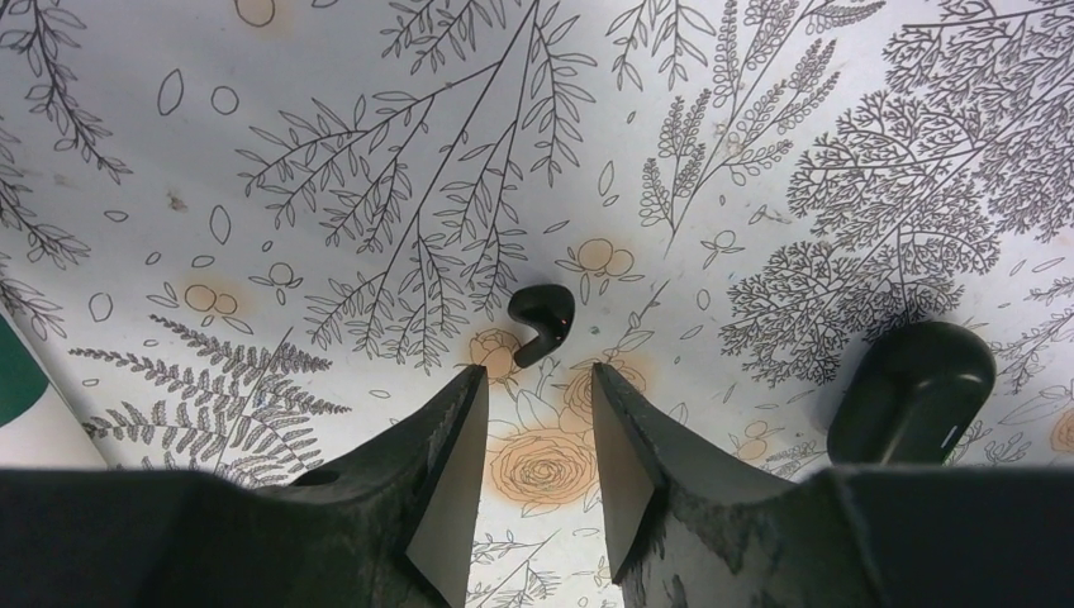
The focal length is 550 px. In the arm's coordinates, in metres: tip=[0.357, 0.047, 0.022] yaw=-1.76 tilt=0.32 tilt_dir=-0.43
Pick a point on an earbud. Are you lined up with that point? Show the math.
Earbud: pixel (542, 303)
Where the gripper would land: (536, 352)
Error right in the image ≈ 0.002 m
Error up in the image ≈ 0.019 m
Image right, in the arm's axes = (cos(yaw), sin(yaw)) = (cos(-1.76), sin(-1.76)) = (-0.188, -0.982)
Image up, in the arm's axes = (-sin(yaw), cos(yaw)) = (0.982, -0.188)
Move = error right × image right + error up × image up = 0.002 × (-0.188, -0.982) + 0.019 × (0.982, -0.188) = (0.018, -0.006) m
Goal = tip + move = (0.357, 0.047) + (0.018, -0.006) = (0.375, 0.041) m
Distance to move = √(0.018² + (-0.006)²) = 0.019 m
Lined up (within 0.02 m)? 0.019 < 0.02, so yes
